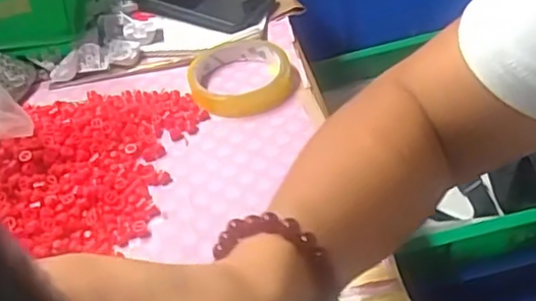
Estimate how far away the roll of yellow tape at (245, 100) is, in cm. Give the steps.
Edges: (187, 79), (297, 79)
Actual span: about 9.7 cm
Span in pixels = 297 - 187 = 110 px
Focal length: about 610 px
Depth = focal length * actual span / span in pixels = 610 * 9.7 / 110 = 53.8 cm
